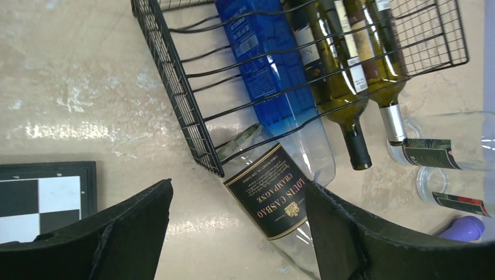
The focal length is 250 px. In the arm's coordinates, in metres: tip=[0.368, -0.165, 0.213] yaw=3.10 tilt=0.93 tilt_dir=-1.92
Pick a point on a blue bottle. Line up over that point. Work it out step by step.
Blue bottle: pixel (258, 33)
Where the gripper would land: (185, 163)
Error right in the image ≈ 0.068 m
Error up in the image ≈ 0.153 m
Image right, in the arm's axes = (cos(yaw), sin(yaw)) = (cos(3.10), sin(3.10)) = (-0.999, 0.042)
Image up, in the arm's axes = (-sin(yaw), cos(yaw)) = (-0.042, -0.999)
Move = error right * image right + error up * image up = 0.068 * (-0.999, 0.042) + 0.153 * (-0.042, -0.999) = (-0.074, -0.150) m
Target = tip + move = (0.368, -0.165) + (-0.074, -0.150) = (0.294, -0.315) m
Distance to move = sqrt((-0.074)^2 + (-0.150)^2) = 0.167 m
Lined up already (within 0.02 m)? 0.167 >= 0.02, so no
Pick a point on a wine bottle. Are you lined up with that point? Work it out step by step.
Wine bottle: pixel (450, 144)
Where the gripper would land: (185, 163)
Error right in the image ≈ 0.371 m
Error up in the image ≈ 0.029 m
Image right, in the arm's axes = (cos(yaw), sin(yaw)) = (cos(3.10), sin(3.10)) = (-0.999, 0.042)
Image up, in the arm's axes = (-sin(yaw), cos(yaw)) = (-0.042, -0.999)
Move = error right * image right + error up * image up = 0.371 * (-0.999, 0.042) + 0.029 * (-0.042, -0.999) = (-0.372, -0.013) m
Target = tip + move = (0.368, -0.165) + (-0.372, -0.013) = (-0.004, -0.178) m
Distance to move = sqrt((-0.372)^2 + (-0.013)^2) = 0.372 m
Lined up (within 0.02 m)? 0.372 >= 0.02, so no
